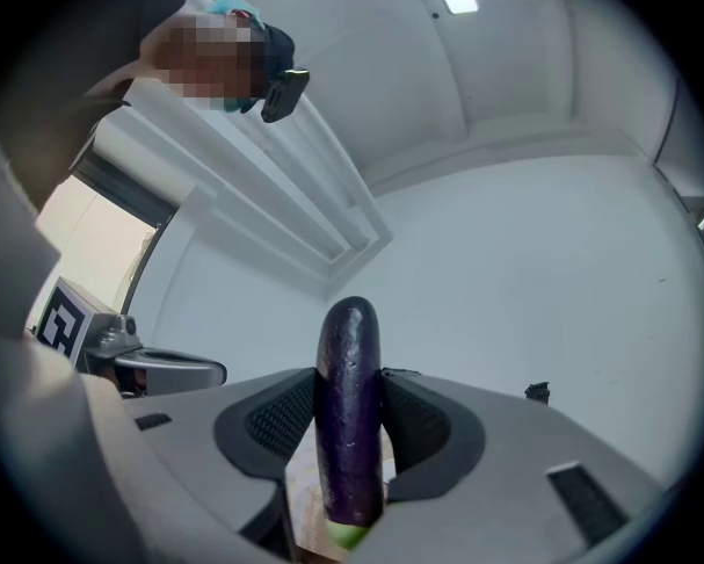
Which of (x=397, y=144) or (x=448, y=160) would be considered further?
(x=397, y=144)

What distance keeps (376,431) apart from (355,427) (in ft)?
0.048

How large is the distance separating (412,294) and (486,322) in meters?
0.418

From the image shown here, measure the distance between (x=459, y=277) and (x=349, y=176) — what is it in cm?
78.5

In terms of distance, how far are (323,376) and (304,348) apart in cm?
103.1

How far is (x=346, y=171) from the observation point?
2.570 feet

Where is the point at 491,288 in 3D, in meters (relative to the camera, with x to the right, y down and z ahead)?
(0.710, 0.031, 0.764)

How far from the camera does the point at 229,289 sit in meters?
0.713

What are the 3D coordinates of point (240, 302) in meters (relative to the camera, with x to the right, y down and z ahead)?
(-0.533, 0.097, 0.752)

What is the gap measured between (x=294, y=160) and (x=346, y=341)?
3.000ft

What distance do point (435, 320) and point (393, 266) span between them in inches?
17.08

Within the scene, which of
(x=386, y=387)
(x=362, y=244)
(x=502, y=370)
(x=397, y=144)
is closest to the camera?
(x=386, y=387)

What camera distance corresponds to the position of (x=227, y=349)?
0.641m

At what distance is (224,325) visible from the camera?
65.7 cm

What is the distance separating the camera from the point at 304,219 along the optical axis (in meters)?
1.139

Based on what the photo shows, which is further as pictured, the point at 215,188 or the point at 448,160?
the point at 448,160

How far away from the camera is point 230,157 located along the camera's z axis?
0.700 metres

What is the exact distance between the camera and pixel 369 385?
0.324 ft

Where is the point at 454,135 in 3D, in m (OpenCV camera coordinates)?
(1.116, -1.598, 1.428)

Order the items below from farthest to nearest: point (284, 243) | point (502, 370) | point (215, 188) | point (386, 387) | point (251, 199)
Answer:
point (284, 243) > point (251, 199) > point (215, 188) > point (502, 370) > point (386, 387)

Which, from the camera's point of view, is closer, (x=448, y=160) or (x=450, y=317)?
(x=450, y=317)

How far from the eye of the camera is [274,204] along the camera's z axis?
101.0cm

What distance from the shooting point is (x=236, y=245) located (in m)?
0.786
